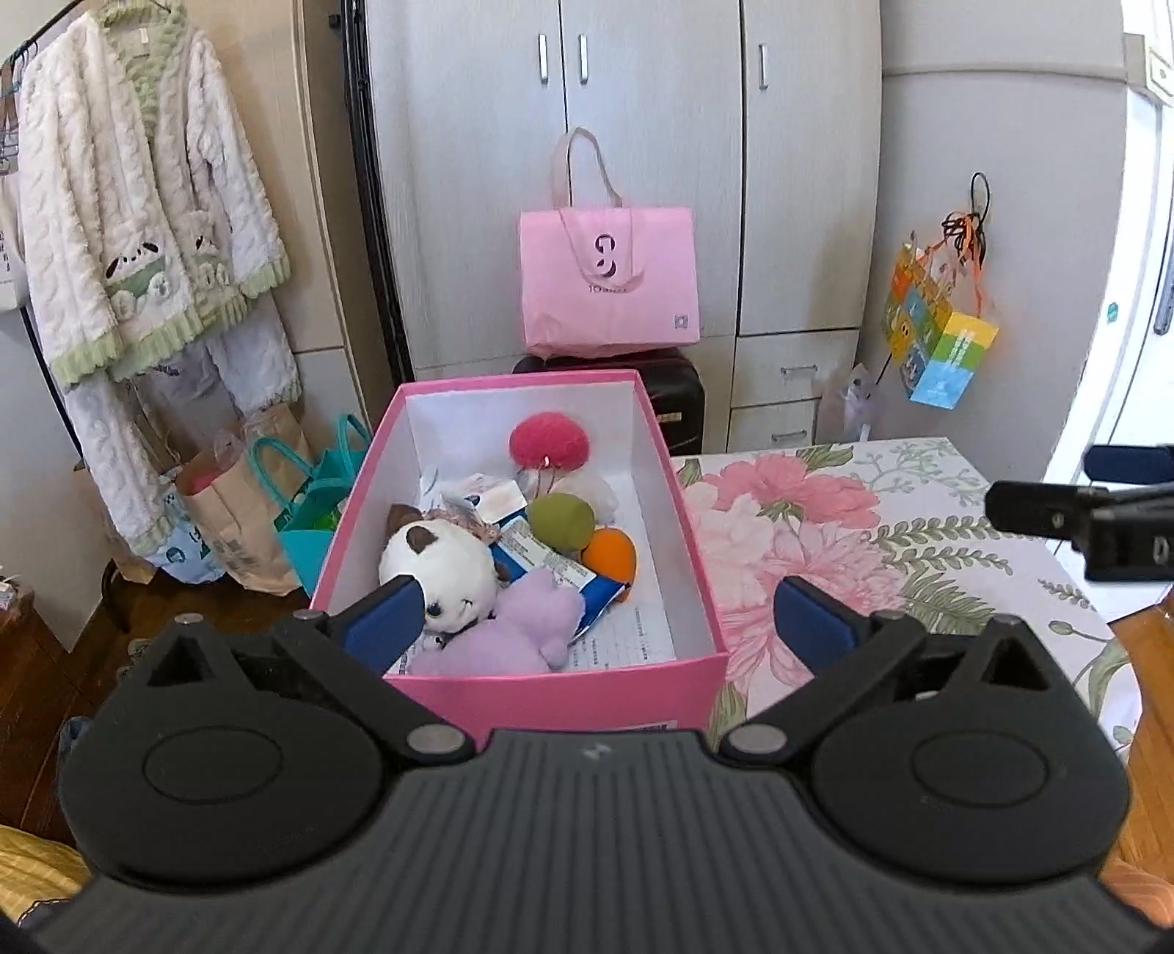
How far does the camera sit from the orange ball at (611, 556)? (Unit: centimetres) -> 38.1cm.
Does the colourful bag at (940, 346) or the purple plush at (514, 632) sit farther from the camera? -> The colourful bag.
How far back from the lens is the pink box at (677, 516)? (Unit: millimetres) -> 326mm.
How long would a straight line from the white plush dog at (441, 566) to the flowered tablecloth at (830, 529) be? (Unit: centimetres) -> 32.7cm.
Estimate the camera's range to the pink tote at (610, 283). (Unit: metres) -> 0.938m.
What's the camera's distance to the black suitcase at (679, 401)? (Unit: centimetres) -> 97.0cm.
